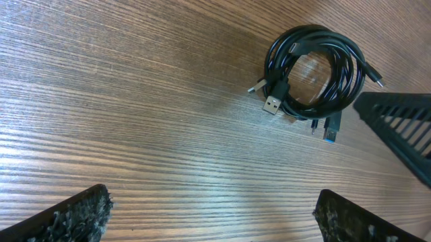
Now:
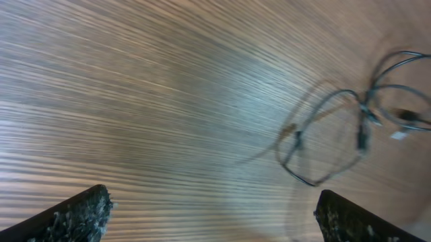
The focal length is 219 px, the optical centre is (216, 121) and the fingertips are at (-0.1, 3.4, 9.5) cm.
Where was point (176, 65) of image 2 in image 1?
[169, 41]
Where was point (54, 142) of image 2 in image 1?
[60, 120]
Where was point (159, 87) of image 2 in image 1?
[155, 63]
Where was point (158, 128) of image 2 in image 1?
[157, 105]
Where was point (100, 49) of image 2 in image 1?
[96, 27]
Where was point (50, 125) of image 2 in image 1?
[54, 103]
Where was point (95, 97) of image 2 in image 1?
[94, 75]
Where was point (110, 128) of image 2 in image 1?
[112, 106]
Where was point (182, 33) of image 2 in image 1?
[173, 8]
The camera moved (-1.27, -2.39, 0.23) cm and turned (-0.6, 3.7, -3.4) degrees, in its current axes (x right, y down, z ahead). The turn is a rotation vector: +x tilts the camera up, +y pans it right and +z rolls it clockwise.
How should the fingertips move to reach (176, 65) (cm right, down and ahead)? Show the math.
In image 1: (169, 41)
Lens distortion: small
Corrected for the turn = (169, 41) rotated by (0.6, -3.7, 3.4) degrees = (159, 34)
Parallax in y = 34 - 65 = -31 px
Pixels from centre = 34 - 121 = -87 px
Depth = (focal length * move down - pixels from centre * move ahead) / parallax = (219 * (-2.39) - (-87) * 0.23) / (-31) = (-523.41 - (-20.01)) / (-31) = -503.4 / (-31) = 16.2 cm
Right of the camera = (x - centre x) * depth / focal length = (176 - 216) * 16.2 / 219 = -3.0 cm
Down from the camera = (y - centre y) * depth / focal length = (65 - 121) * 16.2 / 219 = -4.1 cm
Offset = (right, down, depth) - fingertips = (-3.0, -4.1, 16.2) - (-0.1, 3.4, 9.5) = (-2.9, -7.5, 6.7) cm
Between the fingers? no
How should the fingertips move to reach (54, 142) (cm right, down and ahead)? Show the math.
In image 1: (60, 120)
Lens distortion: small
Corrected for the turn = (60, 120) rotated by (0.6, -3.7, 3.4) degrees = (38, 107)
Parallax in y = 107 - 142 = -35 px
Pixels from centre = 107 - 121 = -14 px
Depth = (focal length * move down - pixels from centre * move ahead) / parallax = (219 * (-2.39) - (-14) * 0.23) / (-35) = (-523.41 - (-3.22)) / (-35) = -520.19 / (-35) = 14.9 cm
Right of the camera = (x - centre x) * depth / focal length = (54 - 216) * 14.9 / 219 = -11.0 cm
Down from the camera = (y - centre y) * depth / focal length = (142 - 121) * 14.9 / 219 = 1.4 cm
Offset = (right, down, depth) - fingertips = (-11.0, 1.4, 14.9) - (-0.1, 3.4, 9.5) = (-10.9, -2.0, 5.4) cm
Between the fingers? no
